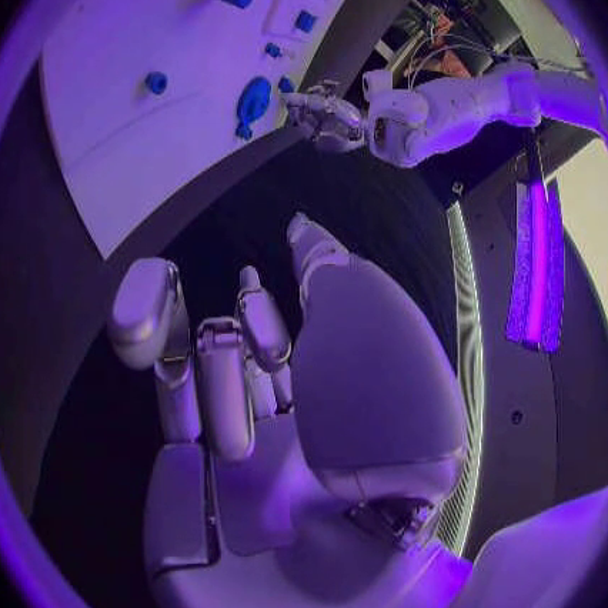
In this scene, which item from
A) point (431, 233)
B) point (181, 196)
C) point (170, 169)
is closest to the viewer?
point (170, 169)

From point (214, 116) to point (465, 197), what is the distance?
10.114ft

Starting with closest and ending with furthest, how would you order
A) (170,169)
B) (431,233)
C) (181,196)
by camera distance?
(170,169), (181,196), (431,233)

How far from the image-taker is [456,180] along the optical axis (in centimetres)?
193.2

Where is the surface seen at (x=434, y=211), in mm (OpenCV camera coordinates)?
(1524, -857, 1845)

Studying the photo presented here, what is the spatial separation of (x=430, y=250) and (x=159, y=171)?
6.056ft

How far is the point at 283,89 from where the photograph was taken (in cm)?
24.0

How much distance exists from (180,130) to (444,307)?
5.839 ft

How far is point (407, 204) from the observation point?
1.464 m

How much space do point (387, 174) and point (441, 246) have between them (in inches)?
33.48

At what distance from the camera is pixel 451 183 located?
1982 mm

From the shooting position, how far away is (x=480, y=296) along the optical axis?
1313 mm

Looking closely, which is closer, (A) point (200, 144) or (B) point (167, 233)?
(A) point (200, 144)

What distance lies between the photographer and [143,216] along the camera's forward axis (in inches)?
7.00

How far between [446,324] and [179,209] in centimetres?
172.2

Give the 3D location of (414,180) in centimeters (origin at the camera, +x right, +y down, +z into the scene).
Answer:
(124.0, -110.8, 178.1)

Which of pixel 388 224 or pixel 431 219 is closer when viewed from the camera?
pixel 388 224

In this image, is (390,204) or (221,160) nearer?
(221,160)

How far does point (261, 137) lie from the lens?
336 mm

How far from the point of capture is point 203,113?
0.530ft

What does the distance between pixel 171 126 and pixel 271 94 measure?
19.2cm

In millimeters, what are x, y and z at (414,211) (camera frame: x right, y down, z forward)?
(1007, -670, 1508)

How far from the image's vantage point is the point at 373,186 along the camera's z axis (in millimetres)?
1239
